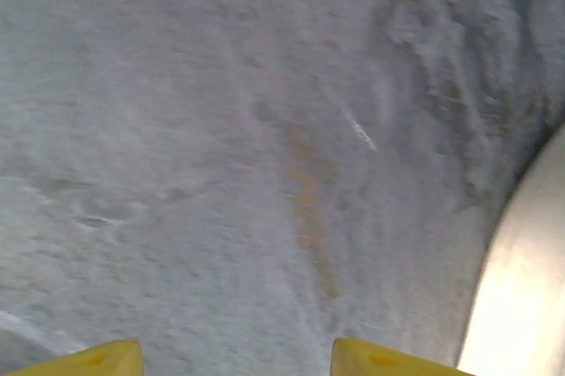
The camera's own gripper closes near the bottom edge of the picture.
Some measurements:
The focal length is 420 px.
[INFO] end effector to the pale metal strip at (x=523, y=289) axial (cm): 8
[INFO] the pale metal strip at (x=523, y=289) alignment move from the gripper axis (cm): right: 13, then down: 4
